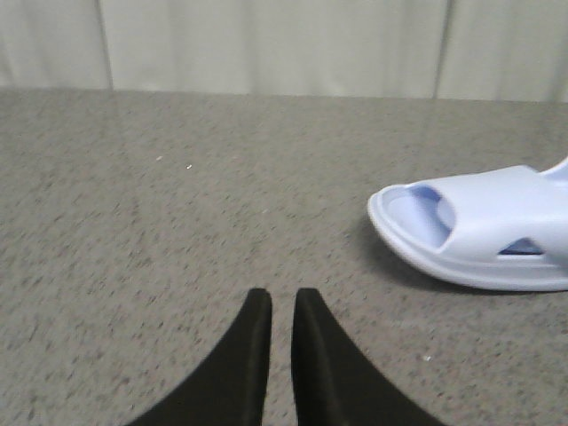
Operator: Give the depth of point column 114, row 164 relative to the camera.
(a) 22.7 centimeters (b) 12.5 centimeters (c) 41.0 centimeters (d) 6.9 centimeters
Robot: (c)
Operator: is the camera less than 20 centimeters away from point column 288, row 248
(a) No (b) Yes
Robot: (a)
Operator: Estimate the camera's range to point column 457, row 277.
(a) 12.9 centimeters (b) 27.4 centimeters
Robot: (b)
